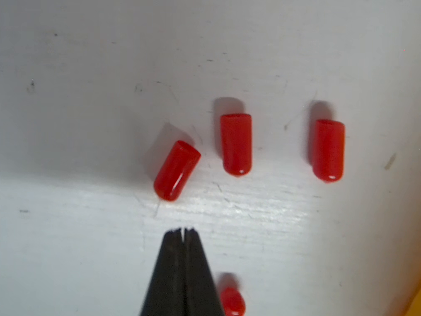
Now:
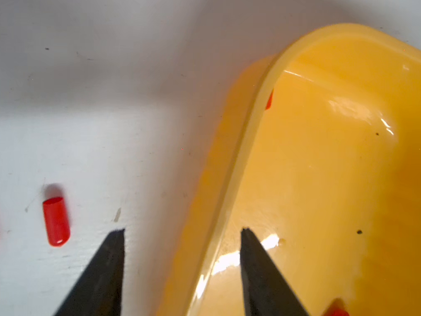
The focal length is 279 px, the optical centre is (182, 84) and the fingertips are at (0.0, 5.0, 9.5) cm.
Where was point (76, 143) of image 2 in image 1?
[364, 53]
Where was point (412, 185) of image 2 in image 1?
out of view
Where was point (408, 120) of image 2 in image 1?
out of view
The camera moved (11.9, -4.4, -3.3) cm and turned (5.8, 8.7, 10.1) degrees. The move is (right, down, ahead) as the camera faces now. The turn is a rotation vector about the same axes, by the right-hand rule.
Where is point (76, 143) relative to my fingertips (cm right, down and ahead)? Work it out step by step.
Same point in image 1: (364, 53)
Lens distortion: small
Without the rotation = (364, 53) rotated by (-5.8, -8.7, -10.1) degrees = (302, 58)
Shift in x = 302 − 76 = 226 px
Pixels from centre = 302 − 182 = 120 px
Depth = (focal length × move right − pixels from centre × move ahead) ÷ shift = (279 × 11.9 − 120 × (-3.3)) ÷ 226 = (3320.1 − (-396)) ÷ 226 = 3716.1 ÷ 226 = 16.4 cm
Right of the camera ≈ -6.3 cm
Down from the camera ≈ 3.3 cm
From the fingertips = (right, down, depth) − fingertips = (-6.3, 3.3, 16.4) − (0.0, 5.0, 9.5) = (-6.3, -1.7, 6.9) cm
Would closing now pinch that exact spot? no
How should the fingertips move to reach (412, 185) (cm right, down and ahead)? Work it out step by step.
Same point in image 1: out of view, so can't triangulate
Estimated depth ≈ 18.5 cm
Right of the camera ≈ 15.3 cm
Down from the camera ≈ 6.3 cm
From the fingertips = (right, down, depth) − fingertips = (15.3, 6.3, 18.5) − (0.0, 5.0, 9.5) = (15.3, 1.3, 9.0) cm
Would closing now pinch that exact spot? no
